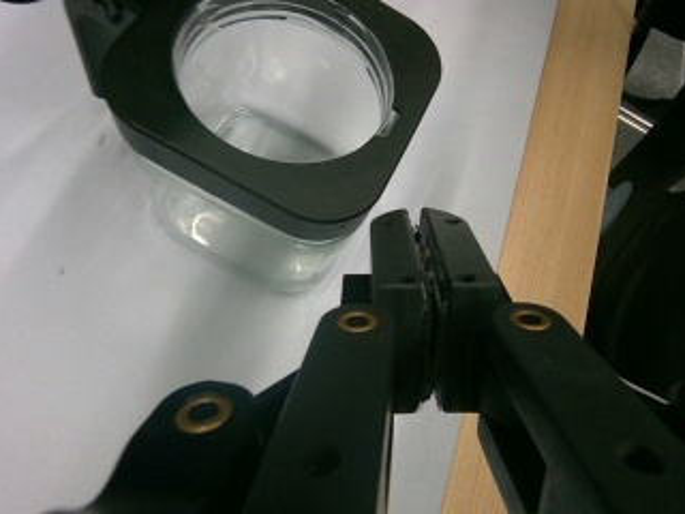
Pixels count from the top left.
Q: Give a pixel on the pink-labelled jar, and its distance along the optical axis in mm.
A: Not in frame.
